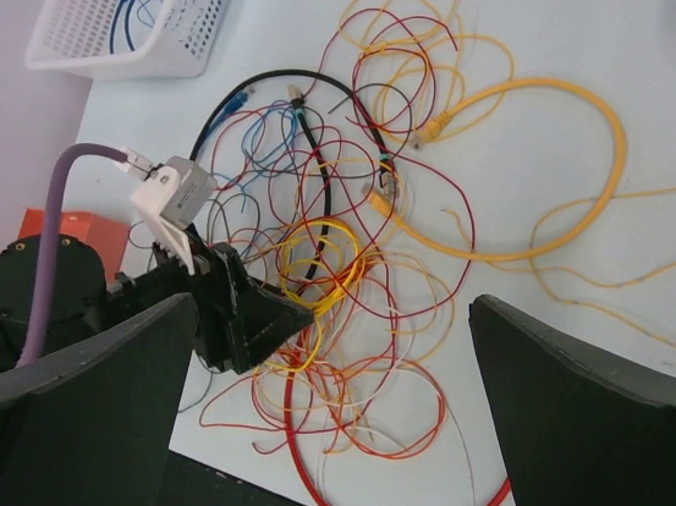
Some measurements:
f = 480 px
How much distance separates the camera from point (213,374) (mm)? Format: JSON

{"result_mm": 506}

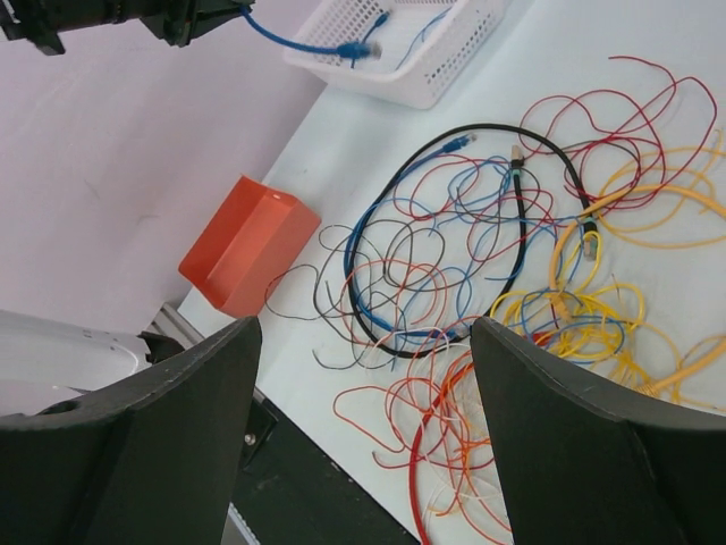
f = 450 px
How much distance separates the camera from point (167,80) (mm)? Format: JSON

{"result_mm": 715}

